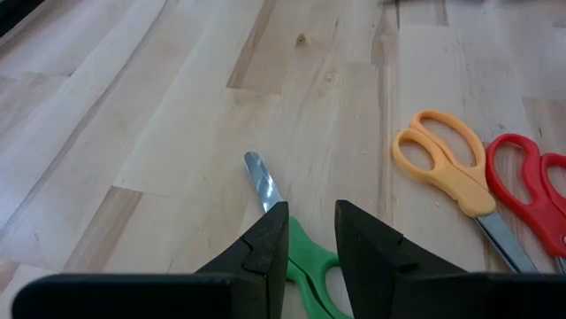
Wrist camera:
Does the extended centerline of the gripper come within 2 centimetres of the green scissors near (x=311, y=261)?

no

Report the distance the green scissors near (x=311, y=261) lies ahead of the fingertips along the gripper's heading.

approx. 2.5 centimetres

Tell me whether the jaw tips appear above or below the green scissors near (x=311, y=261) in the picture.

above

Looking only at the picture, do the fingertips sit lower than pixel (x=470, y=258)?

no

